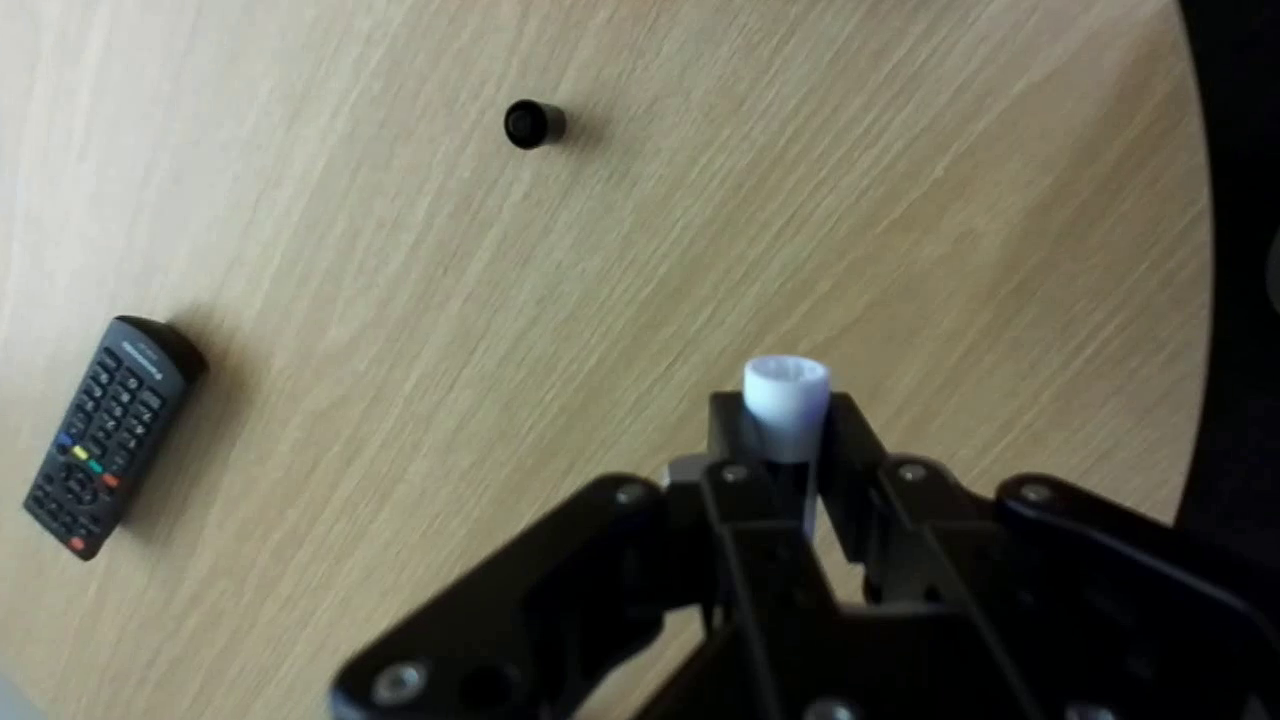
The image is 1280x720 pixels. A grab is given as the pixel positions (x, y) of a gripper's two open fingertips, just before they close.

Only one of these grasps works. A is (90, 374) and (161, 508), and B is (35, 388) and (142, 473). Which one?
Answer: A

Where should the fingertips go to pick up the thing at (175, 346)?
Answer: [[67, 398], [197, 472]]

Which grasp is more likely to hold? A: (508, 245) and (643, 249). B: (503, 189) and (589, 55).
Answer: B

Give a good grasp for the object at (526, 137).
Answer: [[540, 71], [545, 176]]

